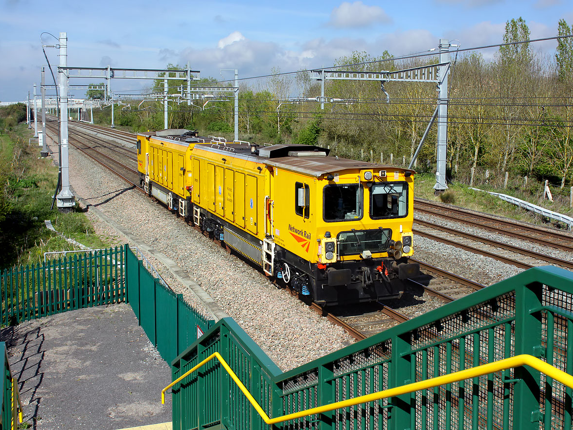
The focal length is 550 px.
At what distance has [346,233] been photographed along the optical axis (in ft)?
34.7

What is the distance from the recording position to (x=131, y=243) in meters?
17.2

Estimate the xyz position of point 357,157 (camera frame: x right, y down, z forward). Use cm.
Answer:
(542, -433, 4143)

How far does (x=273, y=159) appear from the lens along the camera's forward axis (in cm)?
1251

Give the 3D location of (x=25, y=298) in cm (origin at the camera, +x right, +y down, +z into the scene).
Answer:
(-599, 191, 1248)

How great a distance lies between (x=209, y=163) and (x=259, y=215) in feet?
15.4

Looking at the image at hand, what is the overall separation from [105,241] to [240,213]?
20.4 feet

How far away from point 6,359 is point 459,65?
42.9 meters

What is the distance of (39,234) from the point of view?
19059 mm

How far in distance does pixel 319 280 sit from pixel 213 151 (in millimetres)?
7516

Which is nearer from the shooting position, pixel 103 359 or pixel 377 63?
pixel 103 359

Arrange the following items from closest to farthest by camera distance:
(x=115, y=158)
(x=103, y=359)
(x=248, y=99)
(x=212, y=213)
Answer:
(x=103, y=359) → (x=212, y=213) → (x=115, y=158) → (x=248, y=99)

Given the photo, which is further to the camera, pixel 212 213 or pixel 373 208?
pixel 212 213

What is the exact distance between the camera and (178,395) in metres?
7.02

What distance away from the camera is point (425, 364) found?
2749mm

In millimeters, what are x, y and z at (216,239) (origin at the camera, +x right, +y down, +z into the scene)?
(-2216, 782, 17272)

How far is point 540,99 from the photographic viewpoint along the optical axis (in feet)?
102

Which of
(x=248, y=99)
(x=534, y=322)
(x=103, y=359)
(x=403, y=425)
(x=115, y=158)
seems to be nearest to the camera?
(x=534, y=322)

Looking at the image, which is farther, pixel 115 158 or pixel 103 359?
pixel 115 158

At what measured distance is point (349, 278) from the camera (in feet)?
33.8

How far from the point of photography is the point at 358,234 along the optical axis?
35.1 feet

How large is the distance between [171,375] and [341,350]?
602cm

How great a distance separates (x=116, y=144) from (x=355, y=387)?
50733mm
